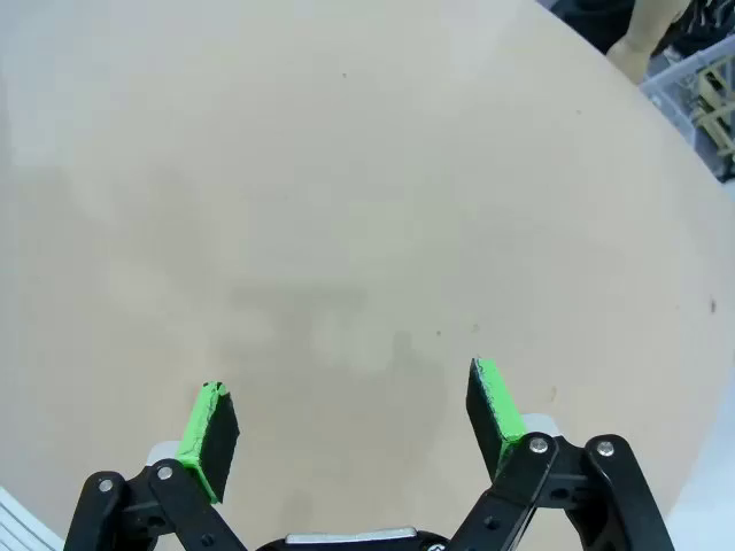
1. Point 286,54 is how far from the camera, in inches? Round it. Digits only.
11
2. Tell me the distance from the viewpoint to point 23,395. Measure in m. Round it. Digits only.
0.21
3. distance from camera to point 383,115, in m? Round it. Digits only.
0.27
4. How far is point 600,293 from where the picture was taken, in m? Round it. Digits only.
0.29
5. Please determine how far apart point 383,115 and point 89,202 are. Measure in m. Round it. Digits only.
0.21
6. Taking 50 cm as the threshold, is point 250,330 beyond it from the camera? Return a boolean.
false
